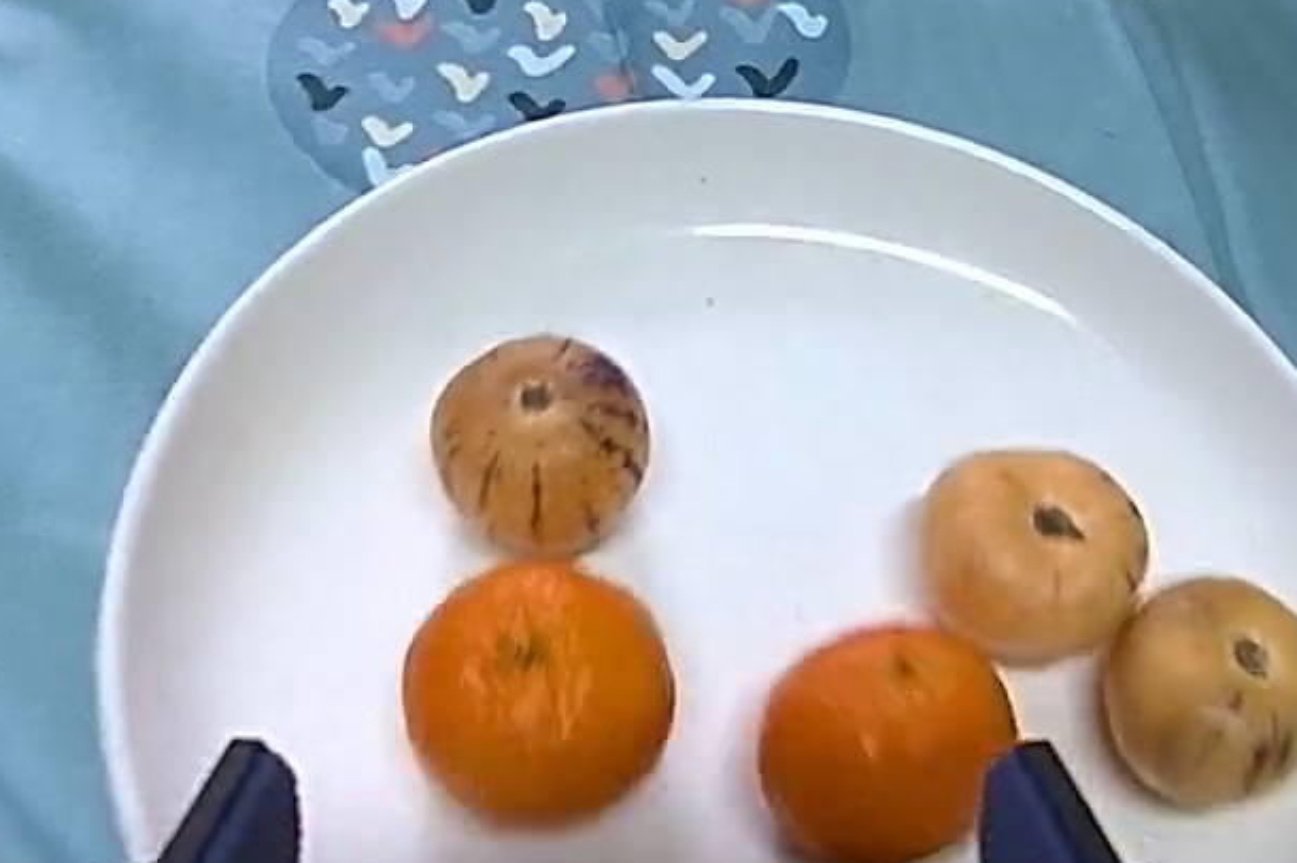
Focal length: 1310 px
### With the orange mandarin located at [538, 694] as the destination, does the white plate located at [785, 181] travel closer to the camera or farther from the camera?
Closer

### Quick one: the orange mandarin located at [538, 694] wider than 3 cm?
Yes

### If you use the orange mandarin located at [538, 694] as a reference, is the white plate located at [785, 181] on the left or the right in the photo?
Right

### Direction in the image for moving the white plate located at [785, 181] to the orange mandarin located at [538, 694]? Answer up or down.
Down

